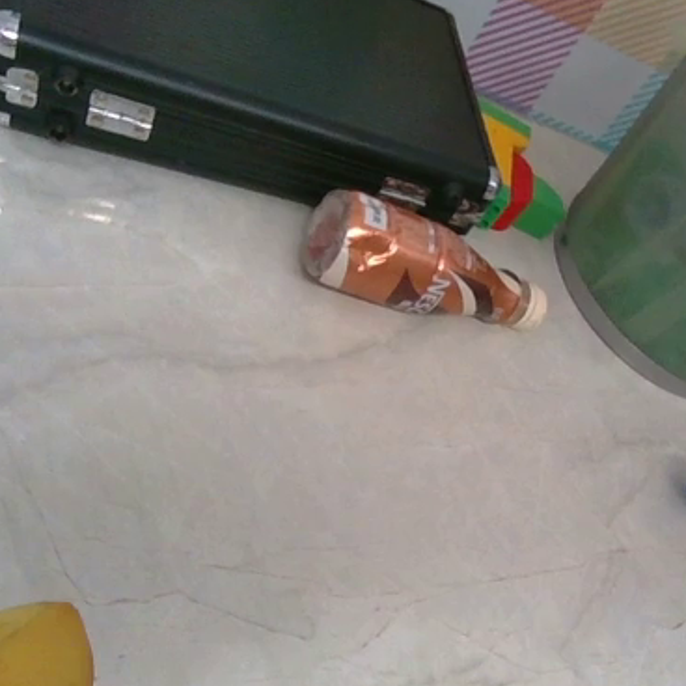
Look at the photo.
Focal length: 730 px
Tapping the black case @ <194, 45> on its left edge sends it which way, toward the centre or away from the centre of the image? Answer in JSON.
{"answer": "toward the centre"}
After mirroring the image left-to-right, is the black case @ <194, 45> on the left or right side? Answer in JSON.
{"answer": "right"}
